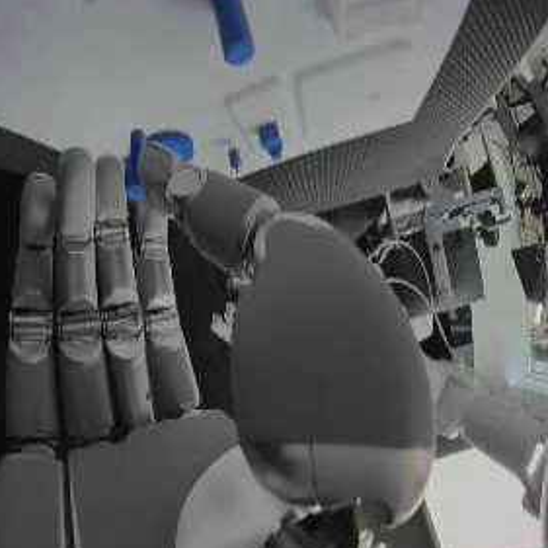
The spot at pixel [209, 47] closer than the spot at pixel [236, 18]? Yes or no?
No

The spot at pixel [186, 96] closer than the spot at pixel [18, 73]? Yes or no?
No

From where this photo was taken, how far away is the spot at pixel [14, 117] in centimeters? Number only.
12.0

Camera distance of the spot at pixel [71, 69] in centimeters? Number only.
11.7

